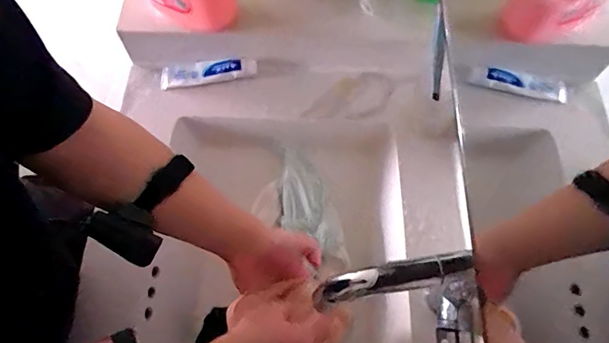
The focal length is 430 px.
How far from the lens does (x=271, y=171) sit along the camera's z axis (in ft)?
2.305

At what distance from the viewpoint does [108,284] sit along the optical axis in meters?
0.594

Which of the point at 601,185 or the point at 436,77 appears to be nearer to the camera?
the point at 601,185

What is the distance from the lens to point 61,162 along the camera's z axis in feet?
1.336

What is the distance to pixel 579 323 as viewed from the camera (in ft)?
1.878

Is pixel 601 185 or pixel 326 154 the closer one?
pixel 601 185

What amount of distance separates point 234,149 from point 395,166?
0.262m

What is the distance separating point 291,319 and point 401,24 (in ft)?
1.534

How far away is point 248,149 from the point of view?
70.4 centimetres

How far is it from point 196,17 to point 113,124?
260 mm

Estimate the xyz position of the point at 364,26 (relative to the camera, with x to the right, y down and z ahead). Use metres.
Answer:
(0.097, -0.232, 0.681)

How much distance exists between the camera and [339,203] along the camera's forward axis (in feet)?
2.257

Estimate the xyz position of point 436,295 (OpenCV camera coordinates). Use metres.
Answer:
(0.173, 0.163, 0.557)

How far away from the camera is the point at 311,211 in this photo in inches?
25.68

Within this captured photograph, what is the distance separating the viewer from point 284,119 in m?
0.696

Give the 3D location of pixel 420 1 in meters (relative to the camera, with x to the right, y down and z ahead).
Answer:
(0.188, -0.276, 0.689)

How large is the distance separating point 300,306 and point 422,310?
17.0cm

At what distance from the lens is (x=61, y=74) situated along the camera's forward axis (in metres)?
0.392

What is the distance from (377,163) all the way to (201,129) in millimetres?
289

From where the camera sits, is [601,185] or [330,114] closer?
[601,185]

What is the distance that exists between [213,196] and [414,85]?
365 mm
